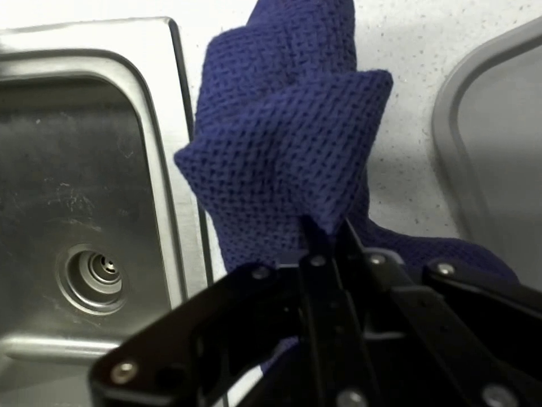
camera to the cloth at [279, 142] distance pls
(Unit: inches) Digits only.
5.6
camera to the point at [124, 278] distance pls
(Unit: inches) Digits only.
23.2
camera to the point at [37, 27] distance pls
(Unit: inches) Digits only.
13.5
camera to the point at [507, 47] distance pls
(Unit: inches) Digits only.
11.3
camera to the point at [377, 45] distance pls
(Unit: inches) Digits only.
12.3
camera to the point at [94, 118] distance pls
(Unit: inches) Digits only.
19.5
